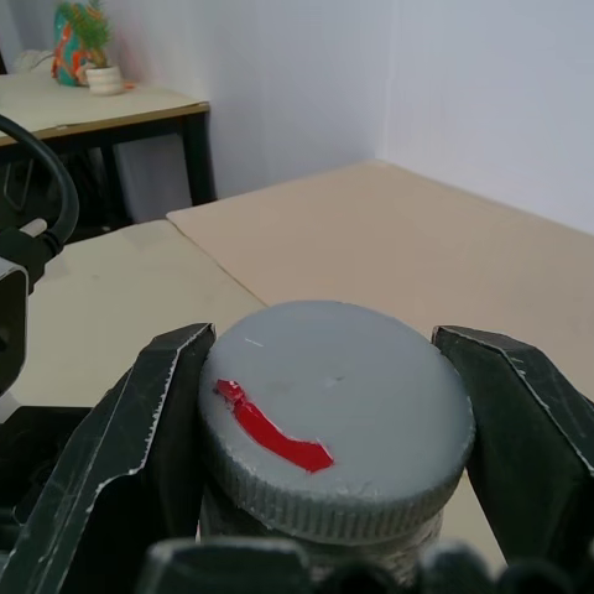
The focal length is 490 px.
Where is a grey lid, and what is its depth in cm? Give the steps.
Pixel: (349, 380)
Opposite edges: (203, 421), (473, 421)
Size in pixels = 473 - 203 = 270 px
Actual size: about 4.3 cm
Depth = focal length * actual size / size in pixels = 490 * 4.3 / 270 = 7.8 cm
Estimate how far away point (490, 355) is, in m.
0.077
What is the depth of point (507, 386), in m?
0.071
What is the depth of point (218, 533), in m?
0.079
